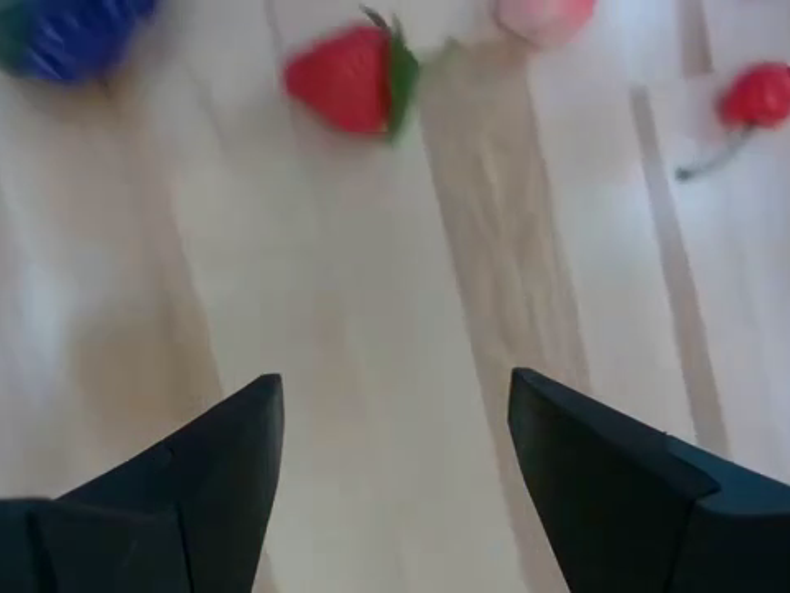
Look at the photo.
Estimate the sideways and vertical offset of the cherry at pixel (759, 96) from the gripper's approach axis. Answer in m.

0.149 m right, then 0.061 m up

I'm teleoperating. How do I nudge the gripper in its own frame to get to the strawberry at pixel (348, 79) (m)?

0.009 m left, then 0.063 m up, then 0.069 m forward

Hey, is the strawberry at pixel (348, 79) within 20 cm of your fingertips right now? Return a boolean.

True

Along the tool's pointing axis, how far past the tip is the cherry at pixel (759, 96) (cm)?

12.2 cm

